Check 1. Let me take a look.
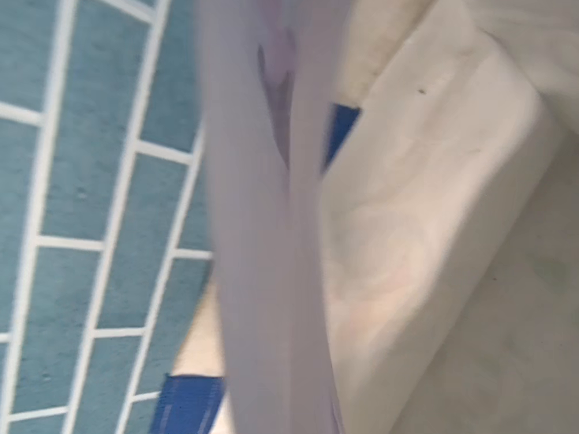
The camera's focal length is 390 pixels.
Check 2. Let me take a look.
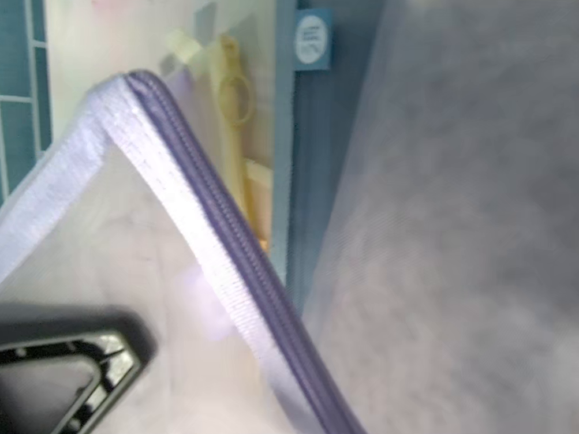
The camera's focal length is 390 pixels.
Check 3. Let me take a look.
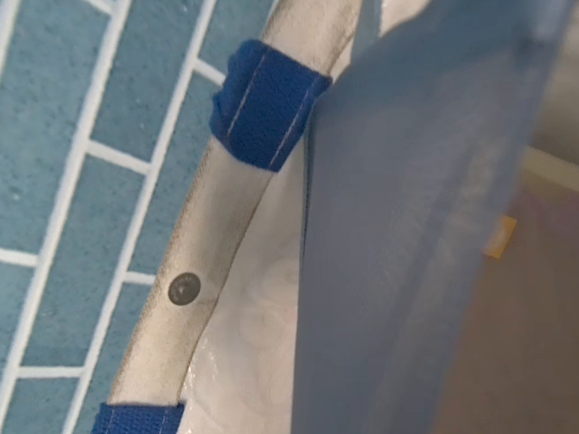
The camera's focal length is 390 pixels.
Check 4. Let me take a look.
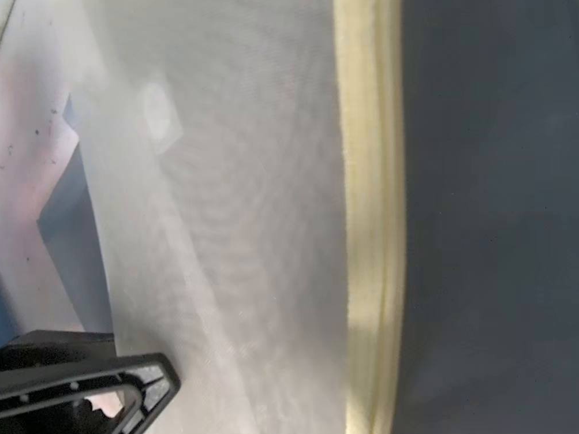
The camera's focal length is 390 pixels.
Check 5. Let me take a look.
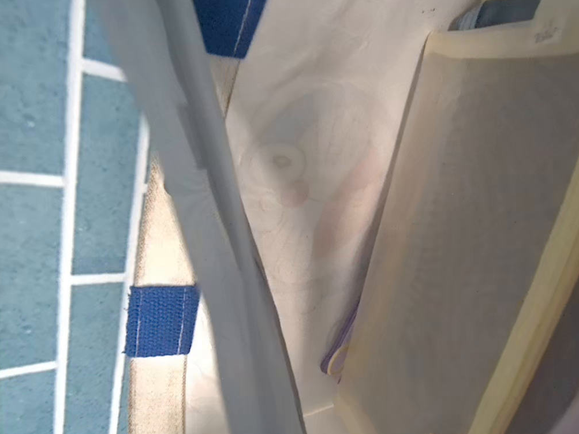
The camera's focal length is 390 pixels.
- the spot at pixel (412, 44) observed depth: 0.201 metres.
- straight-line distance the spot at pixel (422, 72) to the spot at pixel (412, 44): 0.017 metres.
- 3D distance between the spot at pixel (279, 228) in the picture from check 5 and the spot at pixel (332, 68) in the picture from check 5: 0.079 metres.
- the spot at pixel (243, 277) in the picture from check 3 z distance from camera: 0.162 metres.
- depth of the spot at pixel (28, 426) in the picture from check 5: 0.259 metres.
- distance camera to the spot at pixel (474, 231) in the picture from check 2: 0.139 metres.
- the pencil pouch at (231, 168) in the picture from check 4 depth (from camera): 0.115 metres.
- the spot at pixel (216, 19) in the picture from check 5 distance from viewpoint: 0.151 metres.
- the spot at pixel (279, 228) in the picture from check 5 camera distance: 0.214 metres.
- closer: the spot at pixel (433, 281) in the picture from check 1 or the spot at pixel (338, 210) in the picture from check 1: The spot at pixel (338, 210) in the picture from check 1.
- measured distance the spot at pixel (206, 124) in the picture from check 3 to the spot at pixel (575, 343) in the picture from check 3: 0.241 metres.
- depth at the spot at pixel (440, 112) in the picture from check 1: 0.180 metres.
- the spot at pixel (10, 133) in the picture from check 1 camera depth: 0.188 metres.
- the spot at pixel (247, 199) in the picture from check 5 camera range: 0.195 metres.
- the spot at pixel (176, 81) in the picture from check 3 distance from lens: 0.222 metres.
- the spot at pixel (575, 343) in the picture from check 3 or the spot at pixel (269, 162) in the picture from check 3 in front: The spot at pixel (269, 162) in the picture from check 3.
